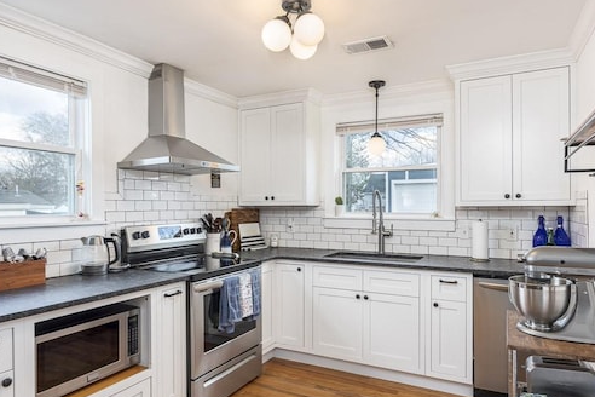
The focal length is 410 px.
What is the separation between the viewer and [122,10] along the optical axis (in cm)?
230

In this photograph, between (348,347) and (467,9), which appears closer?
(467,9)

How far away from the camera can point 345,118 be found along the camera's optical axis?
404 cm

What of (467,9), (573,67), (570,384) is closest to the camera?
(570,384)

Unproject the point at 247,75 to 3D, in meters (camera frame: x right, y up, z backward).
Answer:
(-0.42, 1.02, -3.43)

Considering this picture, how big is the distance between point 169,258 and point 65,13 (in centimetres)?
178

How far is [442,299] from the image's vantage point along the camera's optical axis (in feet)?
9.77

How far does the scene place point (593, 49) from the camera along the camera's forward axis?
2.37 metres

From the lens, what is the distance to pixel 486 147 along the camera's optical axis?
315 centimetres

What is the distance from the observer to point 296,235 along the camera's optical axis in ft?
13.9

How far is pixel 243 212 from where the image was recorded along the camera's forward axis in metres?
4.21

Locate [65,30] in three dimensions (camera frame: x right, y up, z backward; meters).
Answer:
(-1.42, 1.02, -2.53)

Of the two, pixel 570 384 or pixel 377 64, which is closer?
pixel 570 384

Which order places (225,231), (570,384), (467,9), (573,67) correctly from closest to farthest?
(570,384)
(467,9)
(573,67)
(225,231)

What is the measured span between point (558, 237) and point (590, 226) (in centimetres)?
56

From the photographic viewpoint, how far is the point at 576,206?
2.89m

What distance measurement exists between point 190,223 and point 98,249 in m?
0.97

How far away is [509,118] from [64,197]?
318cm

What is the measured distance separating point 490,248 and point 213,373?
2.36 m

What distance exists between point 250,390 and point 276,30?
246 cm

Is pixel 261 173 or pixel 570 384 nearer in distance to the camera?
pixel 570 384

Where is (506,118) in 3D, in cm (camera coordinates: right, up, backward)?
(155, 60, -308)

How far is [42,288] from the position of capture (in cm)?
217
